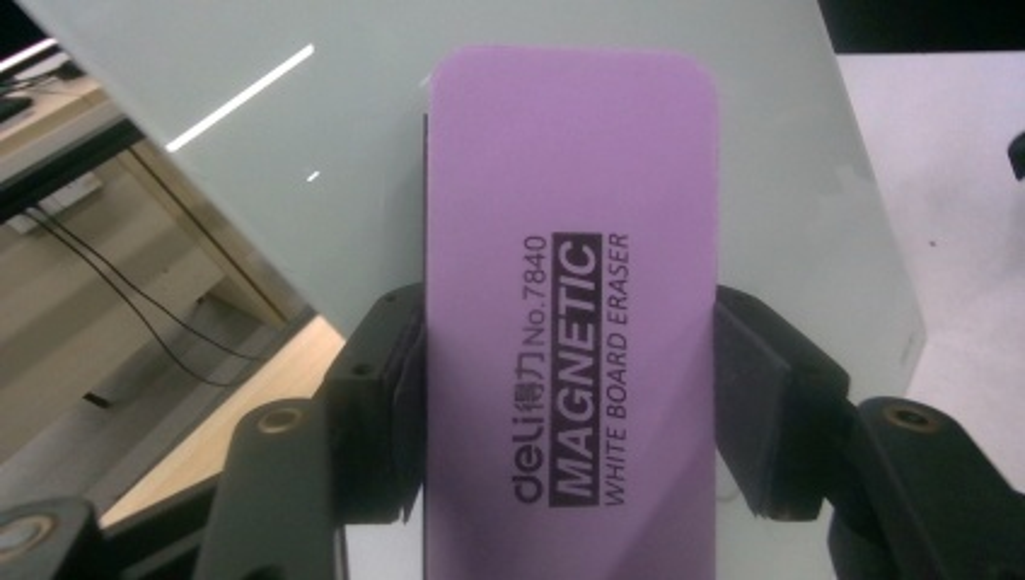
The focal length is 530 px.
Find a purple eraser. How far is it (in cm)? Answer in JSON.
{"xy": [574, 131], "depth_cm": 7.9}
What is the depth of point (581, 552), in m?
0.078
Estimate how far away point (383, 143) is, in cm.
10.7
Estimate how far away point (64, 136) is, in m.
0.877
